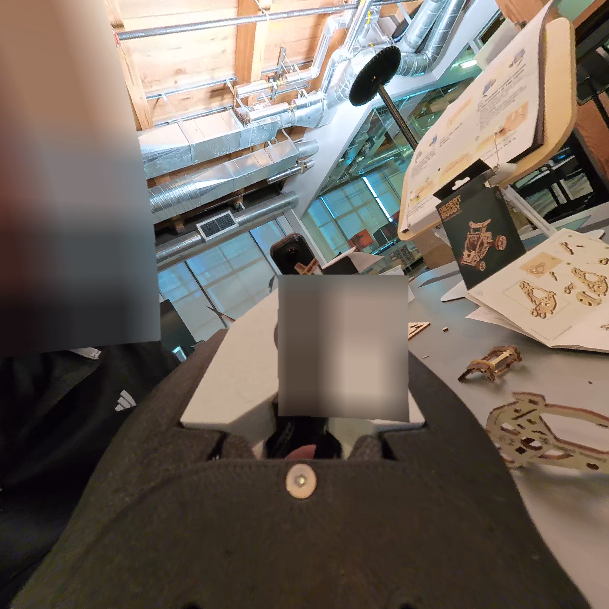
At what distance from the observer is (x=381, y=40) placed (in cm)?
300.1

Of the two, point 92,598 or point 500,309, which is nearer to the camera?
point 92,598

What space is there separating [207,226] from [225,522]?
196.66 inches

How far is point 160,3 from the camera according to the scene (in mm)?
2056

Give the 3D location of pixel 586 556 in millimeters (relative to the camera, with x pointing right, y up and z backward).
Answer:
(126, -112, -114)

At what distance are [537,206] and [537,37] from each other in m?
4.372

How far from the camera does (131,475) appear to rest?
0.053 metres

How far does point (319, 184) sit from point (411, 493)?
509.2cm

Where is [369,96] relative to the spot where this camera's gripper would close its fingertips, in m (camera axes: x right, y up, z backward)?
(0.498, 1.566, -1.794)

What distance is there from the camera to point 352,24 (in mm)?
2586

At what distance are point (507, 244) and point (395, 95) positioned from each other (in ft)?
12.854

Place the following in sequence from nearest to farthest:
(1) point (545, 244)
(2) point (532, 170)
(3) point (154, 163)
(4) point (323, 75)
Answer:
(1) point (545, 244) < (2) point (532, 170) < (3) point (154, 163) < (4) point (323, 75)

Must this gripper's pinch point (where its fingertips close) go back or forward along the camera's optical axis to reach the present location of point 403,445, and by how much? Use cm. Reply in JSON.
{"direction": "back", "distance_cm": 9.3}

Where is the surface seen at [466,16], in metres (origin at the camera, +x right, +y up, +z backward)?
(1.877, 3.333, -2.962)

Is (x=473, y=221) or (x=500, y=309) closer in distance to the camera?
(x=500, y=309)

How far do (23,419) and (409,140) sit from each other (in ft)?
7.541

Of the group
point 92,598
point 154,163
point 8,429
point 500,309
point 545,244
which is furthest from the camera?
point 154,163

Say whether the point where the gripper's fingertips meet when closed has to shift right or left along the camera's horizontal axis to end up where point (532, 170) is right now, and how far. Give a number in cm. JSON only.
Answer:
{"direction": "right", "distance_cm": 31.4}

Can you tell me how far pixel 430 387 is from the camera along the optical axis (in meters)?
0.073

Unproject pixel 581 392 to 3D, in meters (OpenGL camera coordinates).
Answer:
(0.201, -0.064, -0.186)

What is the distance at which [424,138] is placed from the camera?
2.052 feet

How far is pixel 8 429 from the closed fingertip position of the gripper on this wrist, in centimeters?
27.1

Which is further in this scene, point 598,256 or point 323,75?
point 323,75

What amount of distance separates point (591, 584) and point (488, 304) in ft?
0.719

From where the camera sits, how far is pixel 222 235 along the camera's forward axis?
4.685 meters

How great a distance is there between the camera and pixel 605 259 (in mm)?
277

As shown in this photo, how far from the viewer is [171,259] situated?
460.7 centimetres
